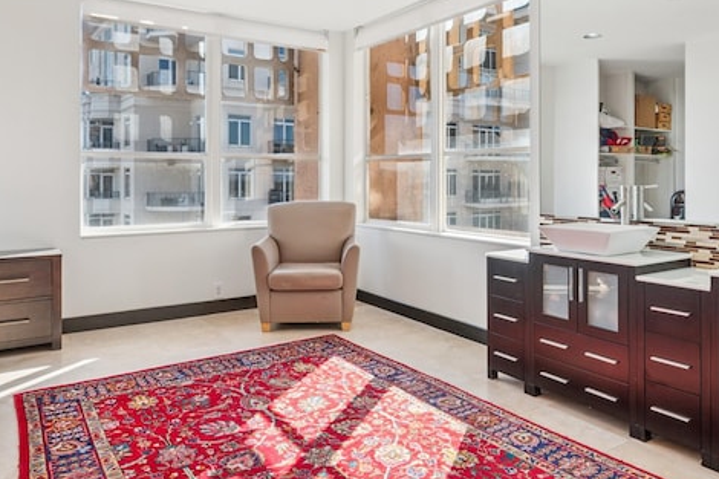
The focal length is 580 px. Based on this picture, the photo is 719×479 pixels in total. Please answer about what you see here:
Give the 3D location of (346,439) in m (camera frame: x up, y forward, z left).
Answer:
(-0.92, 2.75, 0.06)

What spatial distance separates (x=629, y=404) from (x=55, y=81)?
14.7ft

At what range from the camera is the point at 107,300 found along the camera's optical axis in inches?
190

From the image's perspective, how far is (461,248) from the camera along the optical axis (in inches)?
176

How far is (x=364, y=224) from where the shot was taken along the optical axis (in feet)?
19.0

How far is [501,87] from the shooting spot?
4.33 meters

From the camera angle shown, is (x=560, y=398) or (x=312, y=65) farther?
(x=312, y=65)

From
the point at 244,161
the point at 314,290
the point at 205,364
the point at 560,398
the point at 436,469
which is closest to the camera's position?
the point at 436,469

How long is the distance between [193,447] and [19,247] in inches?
105

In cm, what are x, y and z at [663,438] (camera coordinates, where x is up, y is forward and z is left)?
(-91, 267, -139)

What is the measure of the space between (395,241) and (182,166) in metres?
2.03

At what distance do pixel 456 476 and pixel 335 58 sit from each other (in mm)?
4513

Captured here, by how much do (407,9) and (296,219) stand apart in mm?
2064

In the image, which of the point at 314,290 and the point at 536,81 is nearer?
the point at 536,81

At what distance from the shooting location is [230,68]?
543 centimetres

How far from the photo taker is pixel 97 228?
4.93 m

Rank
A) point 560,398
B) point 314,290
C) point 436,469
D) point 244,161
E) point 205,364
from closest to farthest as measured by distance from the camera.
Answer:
point 436,469
point 560,398
point 205,364
point 314,290
point 244,161

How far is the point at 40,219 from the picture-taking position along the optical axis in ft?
14.8

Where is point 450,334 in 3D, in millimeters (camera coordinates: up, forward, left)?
(-735, 4566, -712)

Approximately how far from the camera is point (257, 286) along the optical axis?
4641 mm

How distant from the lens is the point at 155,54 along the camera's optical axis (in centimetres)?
507

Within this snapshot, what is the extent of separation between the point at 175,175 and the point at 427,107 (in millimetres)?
2333
